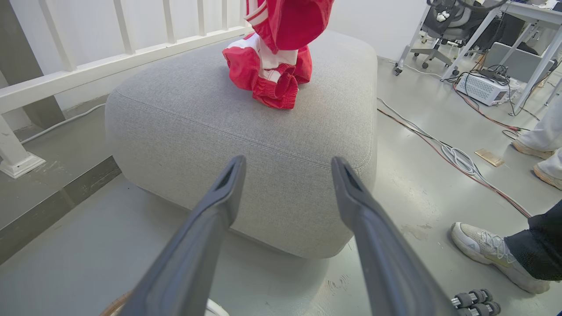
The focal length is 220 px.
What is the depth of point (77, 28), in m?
0.679
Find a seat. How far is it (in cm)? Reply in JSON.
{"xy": [219, 127], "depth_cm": 34.5}
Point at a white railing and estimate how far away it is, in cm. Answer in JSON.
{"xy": [132, 57], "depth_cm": 67.2}
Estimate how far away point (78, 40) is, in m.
0.694
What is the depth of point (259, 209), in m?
0.368
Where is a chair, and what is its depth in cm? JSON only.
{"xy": [443, 26], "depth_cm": 194.6}
